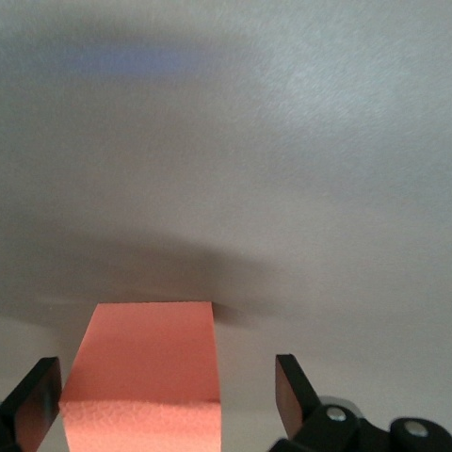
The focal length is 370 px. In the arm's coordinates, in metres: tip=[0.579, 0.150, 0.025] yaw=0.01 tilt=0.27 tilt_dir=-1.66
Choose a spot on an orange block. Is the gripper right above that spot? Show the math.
Orange block: at (141, 393)
Spot straight below the gripper: (169, 360)
Gap right in the image ≈ -0.008 m
Gap up in the image ≈ 0.009 m (measured in the arm's xy plane; from this camera angle, the point appears below the landing spot)
Image right, in the arm's axes = (cos(yaw), sin(yaw)) = (cos(0.01), sin(0.01)) = (1.000, 0.010)
Image up, in the arm's axes = (-sin(yaw), cos(yaw)) = (-0.010, 1.000)
Move = gap right · image right + gap up · image up = -0.008 · (1.000, 0.010) + 0.009 · (-0.010, 1.000) = (-0.008, 0.009) m
New position = tip + move = (0.579, 0.150) + (-0.008, 0.009) = (0.571, 0.159) m
Distance to move = √((-0.008)² + 0.009²) = 0.012 m
Lined up (within 0.02 m)? 0.012 < 0.02, so yes
